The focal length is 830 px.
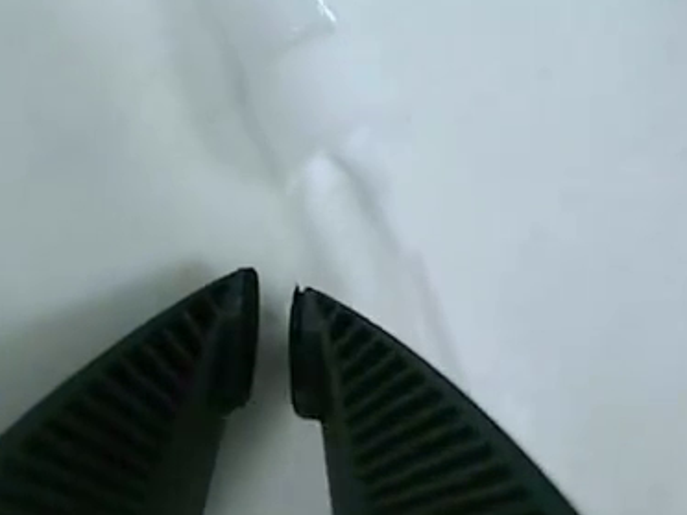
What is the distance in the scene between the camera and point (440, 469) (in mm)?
95

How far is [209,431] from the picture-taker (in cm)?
11.7

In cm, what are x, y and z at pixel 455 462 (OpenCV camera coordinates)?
(1.2, 2.3, 9.6)

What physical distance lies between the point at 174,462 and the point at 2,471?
0.020 meters

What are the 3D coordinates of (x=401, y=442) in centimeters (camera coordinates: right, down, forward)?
(0.7, 2.1, 9.9)

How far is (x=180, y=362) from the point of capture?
11.1cm

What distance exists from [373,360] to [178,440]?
0.094ft

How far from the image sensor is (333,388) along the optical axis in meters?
0.111

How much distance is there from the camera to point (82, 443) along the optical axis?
0.310 ft

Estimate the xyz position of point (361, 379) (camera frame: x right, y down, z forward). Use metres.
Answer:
(0.002, 0.016, 0.110)

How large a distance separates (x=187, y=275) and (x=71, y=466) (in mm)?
60

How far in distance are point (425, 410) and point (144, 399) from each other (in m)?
0.034

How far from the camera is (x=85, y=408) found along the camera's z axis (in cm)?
9.8

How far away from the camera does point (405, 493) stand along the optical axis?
0.298ft

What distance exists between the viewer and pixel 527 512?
8.8 centimetres

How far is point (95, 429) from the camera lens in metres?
0.097
